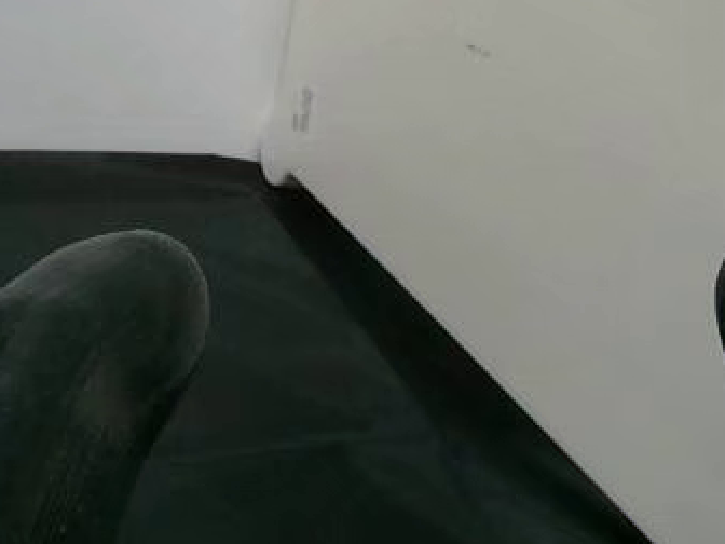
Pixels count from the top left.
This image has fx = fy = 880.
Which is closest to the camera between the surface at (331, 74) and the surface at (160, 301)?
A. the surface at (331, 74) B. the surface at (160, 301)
B.

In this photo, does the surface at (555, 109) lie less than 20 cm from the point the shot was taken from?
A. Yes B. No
B.

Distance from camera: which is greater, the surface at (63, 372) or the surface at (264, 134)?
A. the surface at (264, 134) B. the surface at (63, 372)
A.

